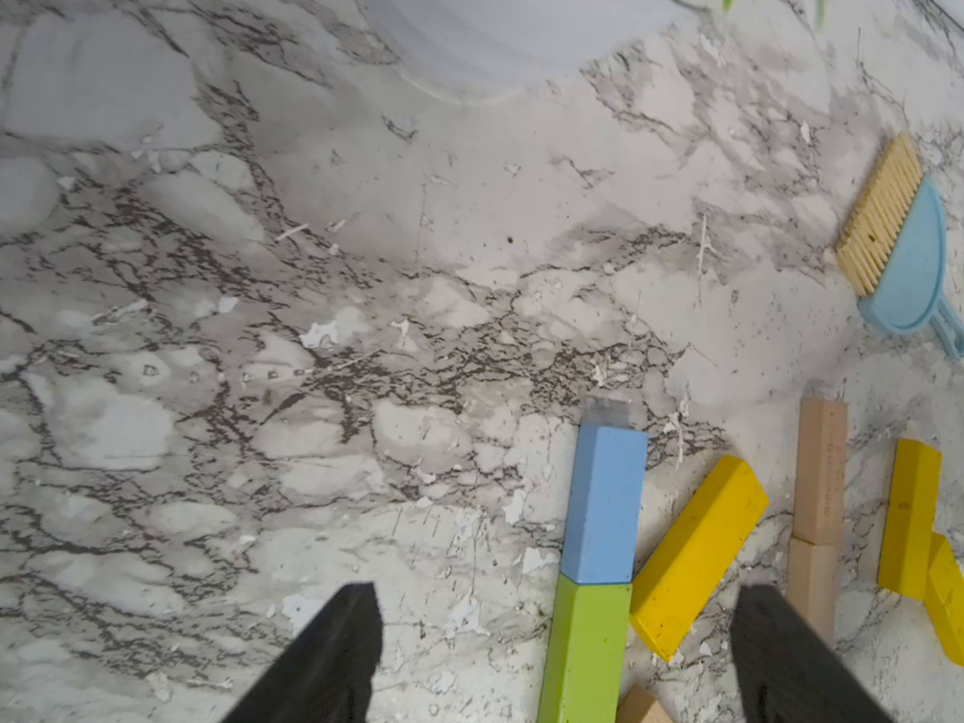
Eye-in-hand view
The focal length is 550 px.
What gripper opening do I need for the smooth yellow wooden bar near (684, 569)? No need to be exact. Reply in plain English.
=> Maybe 3 cm.
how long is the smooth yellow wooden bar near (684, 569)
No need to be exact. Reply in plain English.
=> Looks like 9 cm.
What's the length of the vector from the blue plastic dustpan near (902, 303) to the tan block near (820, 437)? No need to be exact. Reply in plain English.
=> Looks like 13 cm.
